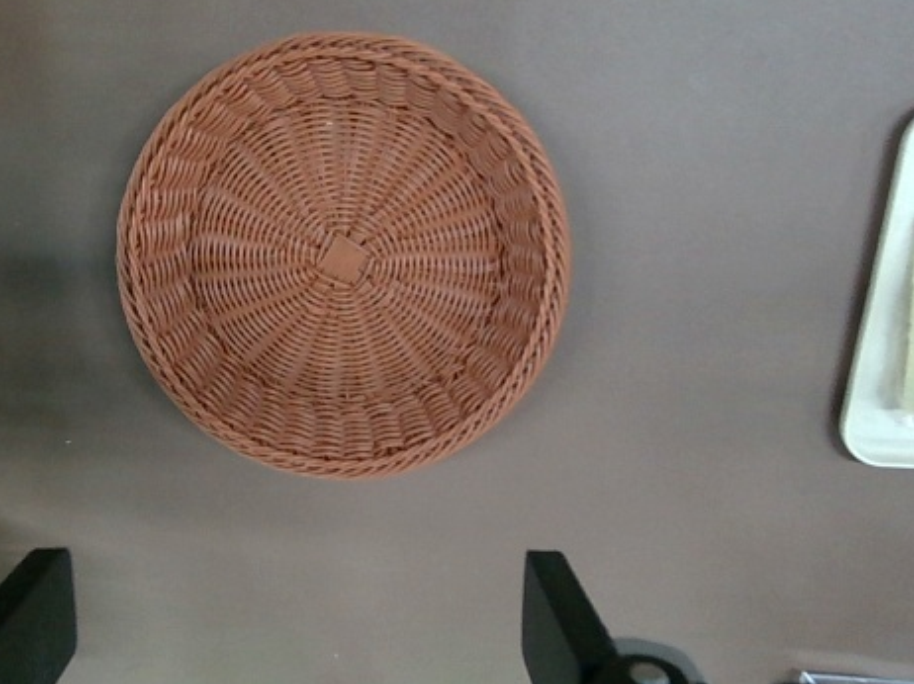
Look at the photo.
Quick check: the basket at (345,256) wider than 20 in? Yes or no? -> no
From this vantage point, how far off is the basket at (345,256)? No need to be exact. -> Around 0.54 m.
